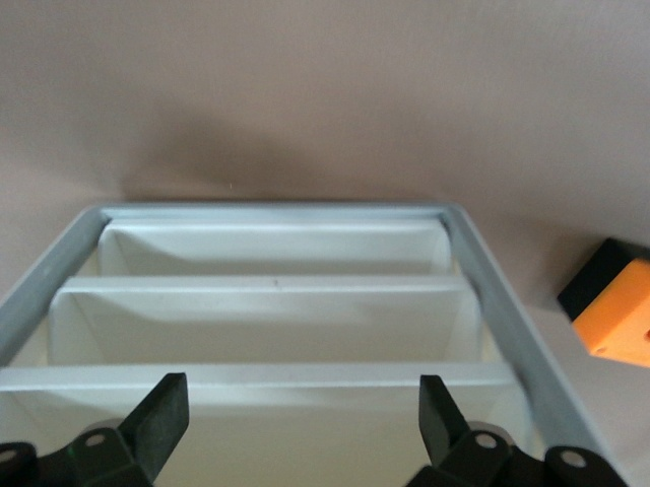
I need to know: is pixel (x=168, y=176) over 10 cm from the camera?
Yes
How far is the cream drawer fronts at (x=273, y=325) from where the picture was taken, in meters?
0.257 m
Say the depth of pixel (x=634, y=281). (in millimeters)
297 mm
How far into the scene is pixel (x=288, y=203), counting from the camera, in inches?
11.9 in
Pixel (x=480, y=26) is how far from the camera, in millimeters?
236 mm
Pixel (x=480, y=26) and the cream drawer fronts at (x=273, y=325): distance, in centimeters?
22.5 cm
